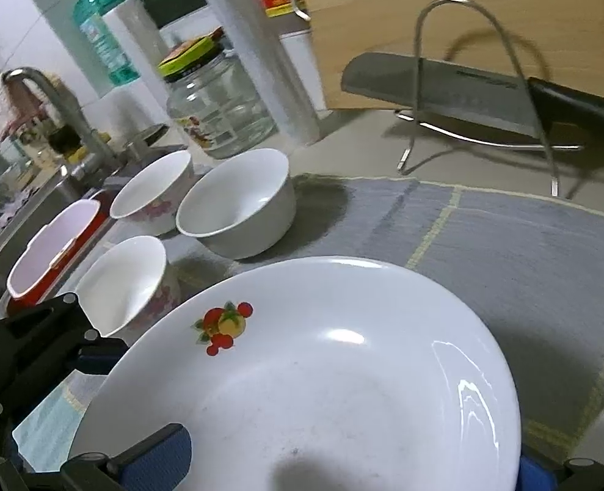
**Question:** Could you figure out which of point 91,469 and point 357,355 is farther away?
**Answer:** Point 357,355.

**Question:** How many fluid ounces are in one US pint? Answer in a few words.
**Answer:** 16 fluid ounces

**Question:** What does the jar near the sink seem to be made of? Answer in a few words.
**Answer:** Clear glass or plastic

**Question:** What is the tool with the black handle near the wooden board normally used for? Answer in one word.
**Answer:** Cutting

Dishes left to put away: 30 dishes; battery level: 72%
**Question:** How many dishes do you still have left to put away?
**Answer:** I have 30 dishes left to put away.

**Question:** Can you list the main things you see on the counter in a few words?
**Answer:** Plate, bowls, jar, knife, metal rack, cloth

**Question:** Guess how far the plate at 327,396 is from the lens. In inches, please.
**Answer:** Around 6.5 in.

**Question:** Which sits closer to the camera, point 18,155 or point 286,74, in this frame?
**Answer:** Point 286,74.

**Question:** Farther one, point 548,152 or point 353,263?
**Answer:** Point 548,152.

